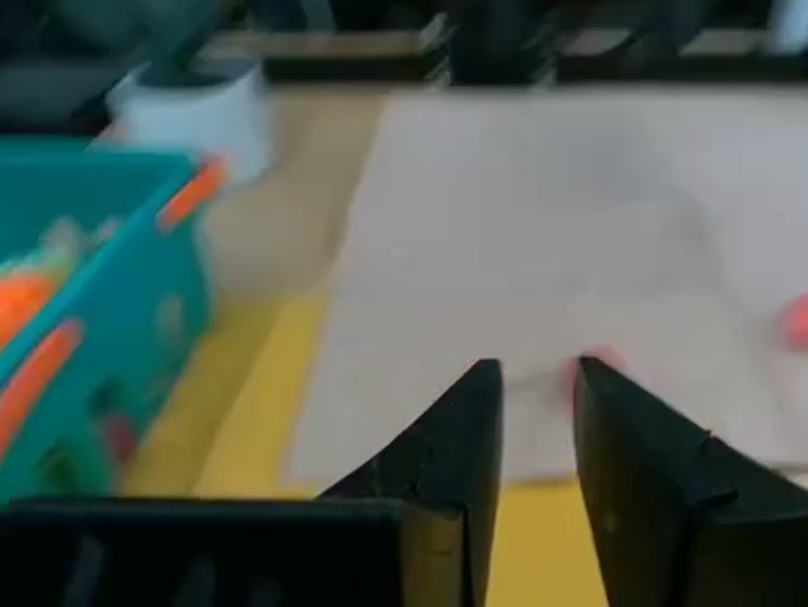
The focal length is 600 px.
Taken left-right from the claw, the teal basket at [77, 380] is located 149 mm to the left.
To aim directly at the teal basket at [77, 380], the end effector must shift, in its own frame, down.
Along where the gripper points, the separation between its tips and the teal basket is 80 mm.
